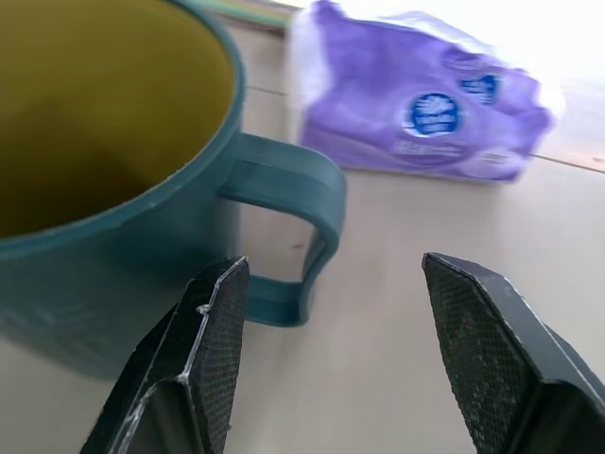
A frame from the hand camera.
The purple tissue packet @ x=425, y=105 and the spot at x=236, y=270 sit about 5 inches from each other.
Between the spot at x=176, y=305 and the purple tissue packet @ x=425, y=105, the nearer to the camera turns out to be the spot at x=176, y=305.
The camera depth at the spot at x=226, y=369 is 3 inches.
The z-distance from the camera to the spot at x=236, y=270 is 3 inches.
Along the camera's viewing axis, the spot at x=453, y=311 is 3 inches out.
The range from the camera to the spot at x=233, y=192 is 3 inches.
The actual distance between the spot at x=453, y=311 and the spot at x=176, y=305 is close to 2 inches.
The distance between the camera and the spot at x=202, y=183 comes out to 3 inches.
